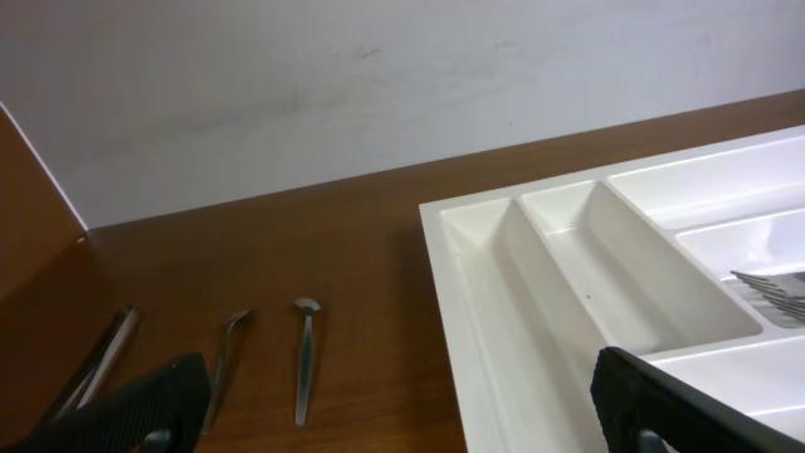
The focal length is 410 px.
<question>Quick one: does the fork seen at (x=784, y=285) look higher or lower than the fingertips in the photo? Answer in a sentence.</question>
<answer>The fork seen at (x=784, y=285) is higher in the photo.</answer>
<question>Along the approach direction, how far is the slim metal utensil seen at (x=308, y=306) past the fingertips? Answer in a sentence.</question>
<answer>The axial distance from the jaws to the slim metal utensil seen at (x=308, y=306) is 24.5 cm.</answer>
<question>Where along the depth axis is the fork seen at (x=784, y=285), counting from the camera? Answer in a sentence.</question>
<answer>In this image, the depth of the fork seen at (x=784, y=285) is roughly 30.1 cm.</answer>
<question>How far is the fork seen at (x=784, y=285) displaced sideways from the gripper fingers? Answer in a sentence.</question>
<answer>Lining my fingers up with the fork seen at (x=784, y=285) takes a sideways move of 28.4 cm to the right.</answer>
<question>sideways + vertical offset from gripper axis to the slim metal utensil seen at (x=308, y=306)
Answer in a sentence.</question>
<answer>In the tool frame, pointing the fingers straight at the slim metal utensil seen at (x=308, y=306) calls for a shift of 9.1 cm to the left and 16.6 cm down.</answer>
